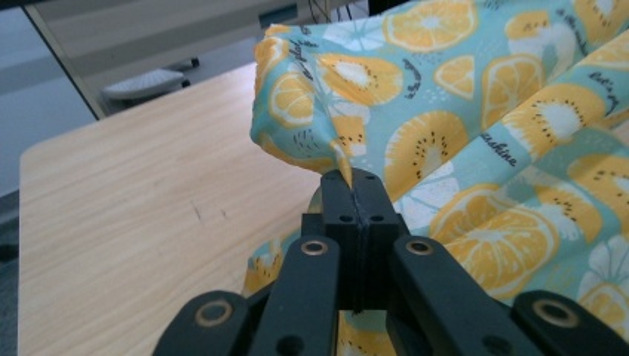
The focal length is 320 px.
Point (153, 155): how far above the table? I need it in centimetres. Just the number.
0.0
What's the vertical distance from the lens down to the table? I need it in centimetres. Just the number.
21.5
